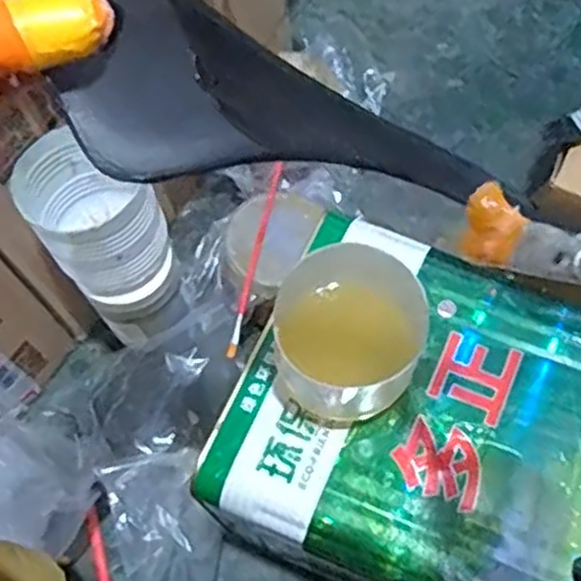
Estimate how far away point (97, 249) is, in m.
0.590
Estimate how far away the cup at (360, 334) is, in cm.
47.1
